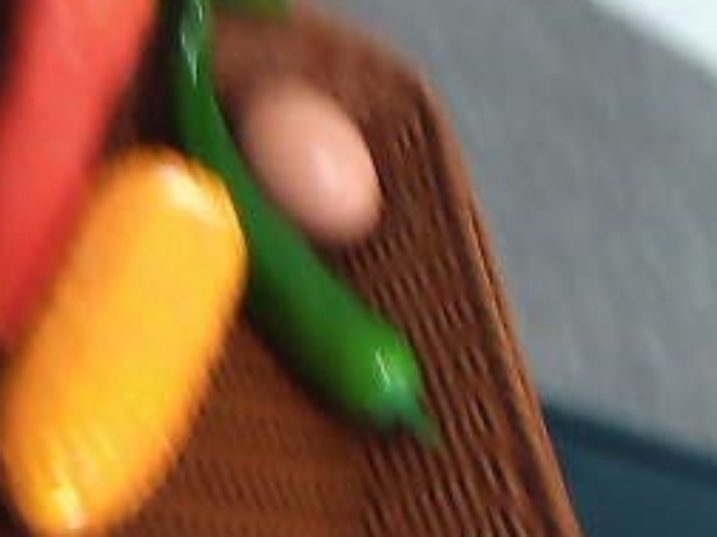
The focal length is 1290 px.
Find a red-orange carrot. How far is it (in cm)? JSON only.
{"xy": [55, 75], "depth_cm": 36.7}
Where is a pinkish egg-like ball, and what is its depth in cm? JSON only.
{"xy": [314, 160], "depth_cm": 44.8}
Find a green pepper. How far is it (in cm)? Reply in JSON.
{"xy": [297, 288], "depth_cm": 41.7}
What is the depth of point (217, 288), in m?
0.360
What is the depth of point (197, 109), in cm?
42.9
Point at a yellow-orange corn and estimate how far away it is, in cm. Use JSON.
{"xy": [118, 348], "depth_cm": 32.2}
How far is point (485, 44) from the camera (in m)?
0.716
